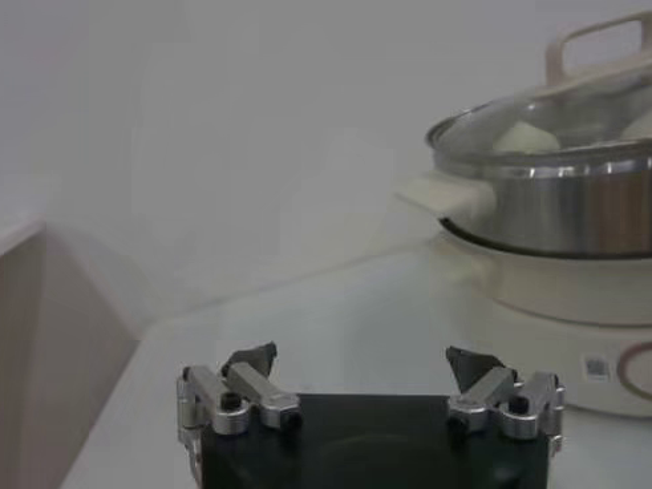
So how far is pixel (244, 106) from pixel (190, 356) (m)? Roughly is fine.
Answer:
About 0.35 m
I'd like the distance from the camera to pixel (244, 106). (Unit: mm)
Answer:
About 609 mm
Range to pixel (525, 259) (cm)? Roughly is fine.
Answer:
About 31 cm
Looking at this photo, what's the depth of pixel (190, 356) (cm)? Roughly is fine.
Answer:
About 59 cm
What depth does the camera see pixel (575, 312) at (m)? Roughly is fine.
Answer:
About 0.30 m
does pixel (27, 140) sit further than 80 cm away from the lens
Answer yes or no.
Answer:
No
